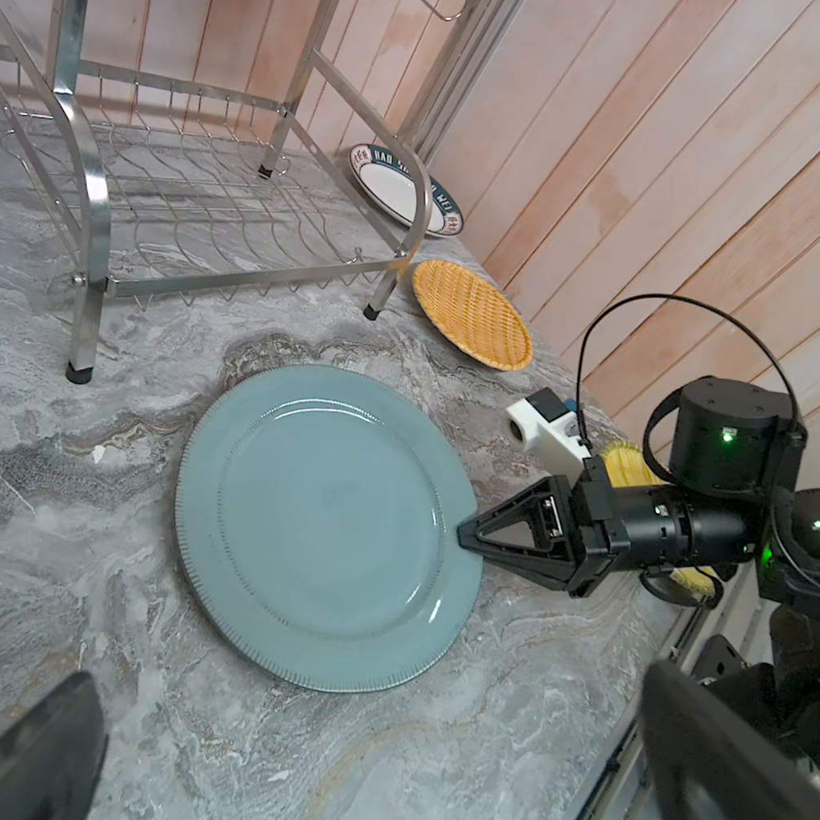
approach-axis distance from the gripper tips to the grey-blue plate at (x=323, y=490) = 266 mm.
the grey-blue plate at (x=323, y=490) lateral position vs fingertips = Left 36 mm.
